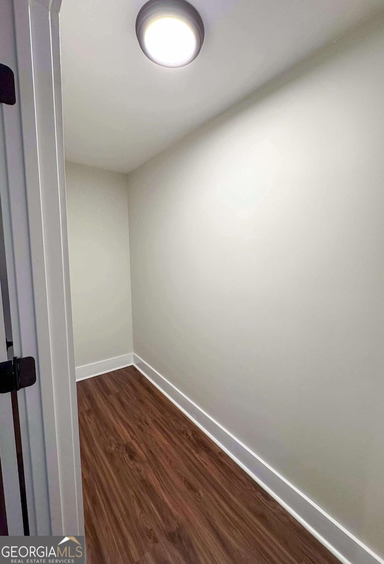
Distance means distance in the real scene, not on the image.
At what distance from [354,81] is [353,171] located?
1.21 feet

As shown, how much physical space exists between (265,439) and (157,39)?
2184mm

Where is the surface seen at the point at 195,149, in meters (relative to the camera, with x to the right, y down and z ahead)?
(0.03, -1.02, 1.88)

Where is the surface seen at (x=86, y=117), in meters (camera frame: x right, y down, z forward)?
(-0.72, -1.12, 1.68)

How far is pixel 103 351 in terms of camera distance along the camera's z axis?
2.96 m

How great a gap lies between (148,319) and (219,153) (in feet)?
5.99

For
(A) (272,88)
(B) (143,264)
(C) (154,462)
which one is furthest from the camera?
(B) (143,264)

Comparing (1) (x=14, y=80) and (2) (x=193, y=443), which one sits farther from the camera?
(2) (x=193, y=443)

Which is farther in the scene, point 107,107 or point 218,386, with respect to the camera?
point 218,386

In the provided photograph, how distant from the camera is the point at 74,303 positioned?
272cm

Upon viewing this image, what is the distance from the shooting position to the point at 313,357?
50.4 inches

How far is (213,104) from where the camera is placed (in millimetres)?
1546

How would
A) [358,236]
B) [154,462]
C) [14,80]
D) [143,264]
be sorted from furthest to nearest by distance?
[143,264]
[154,462]
[358,236]
[14,80]

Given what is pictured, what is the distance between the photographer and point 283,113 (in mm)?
1306

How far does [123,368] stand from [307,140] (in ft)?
9.66

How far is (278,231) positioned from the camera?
139 cm

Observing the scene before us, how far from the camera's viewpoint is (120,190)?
2.88m

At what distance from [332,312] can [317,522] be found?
1130 mm

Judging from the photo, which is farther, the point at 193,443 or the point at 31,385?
the point at 193,443

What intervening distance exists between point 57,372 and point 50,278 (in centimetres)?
28

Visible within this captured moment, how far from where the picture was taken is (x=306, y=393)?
132 cm

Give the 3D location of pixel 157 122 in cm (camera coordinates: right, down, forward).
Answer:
(-25, -114, 174)

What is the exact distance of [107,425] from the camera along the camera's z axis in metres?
2.07
